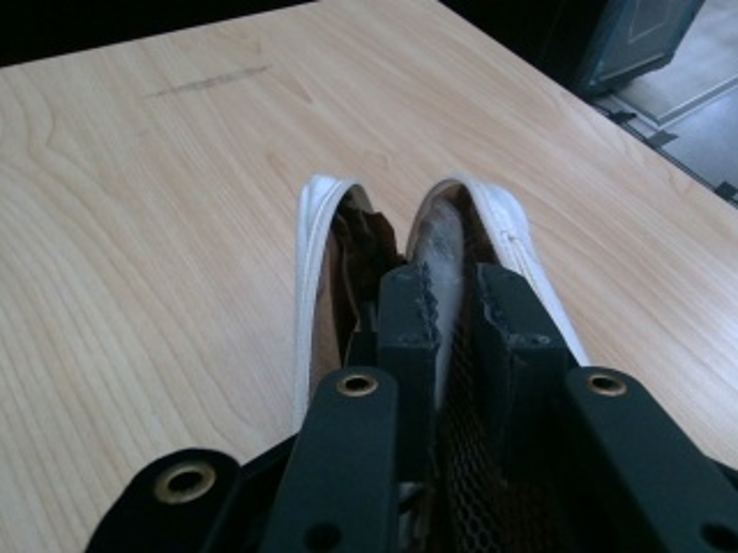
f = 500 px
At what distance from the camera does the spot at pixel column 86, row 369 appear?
About 22.8 cm.
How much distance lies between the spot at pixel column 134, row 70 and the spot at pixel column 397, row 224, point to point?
~22.5 cm
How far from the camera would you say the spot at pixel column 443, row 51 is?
Around 41.7 cm.
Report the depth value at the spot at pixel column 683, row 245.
Roughly 30.3 cm.
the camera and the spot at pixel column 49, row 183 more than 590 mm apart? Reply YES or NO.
NO
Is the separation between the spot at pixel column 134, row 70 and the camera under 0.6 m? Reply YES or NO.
YES
